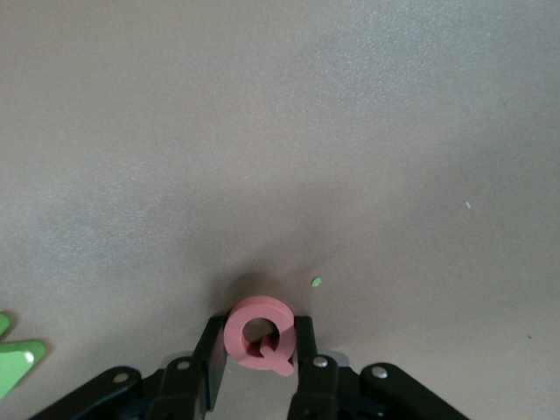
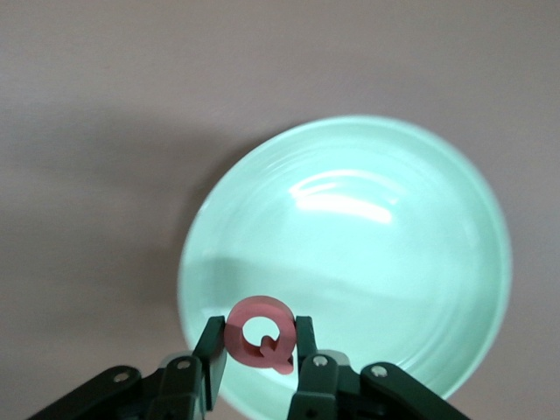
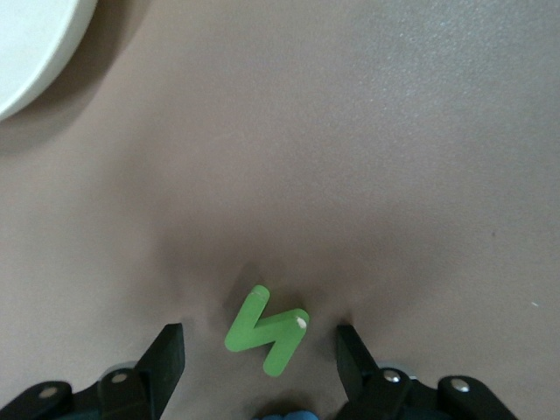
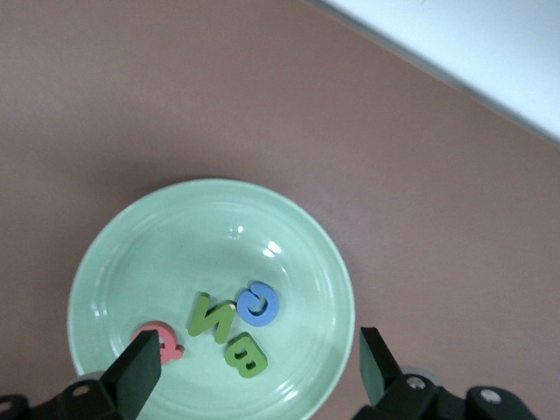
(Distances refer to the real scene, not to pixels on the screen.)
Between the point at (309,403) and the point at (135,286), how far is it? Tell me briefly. The distance is about 15.6 cm.
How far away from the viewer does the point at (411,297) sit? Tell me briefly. Around 27.9 cm.
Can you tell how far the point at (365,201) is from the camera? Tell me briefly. The camera is 27.4 cm from the point at (365,201).
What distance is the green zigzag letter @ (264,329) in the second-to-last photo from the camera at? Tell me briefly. Somewhere near 14.7 cm.
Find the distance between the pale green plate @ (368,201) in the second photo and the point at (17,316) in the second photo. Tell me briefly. approx 22.7 cm
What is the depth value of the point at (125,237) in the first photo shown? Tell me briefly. About 14.8 cm.
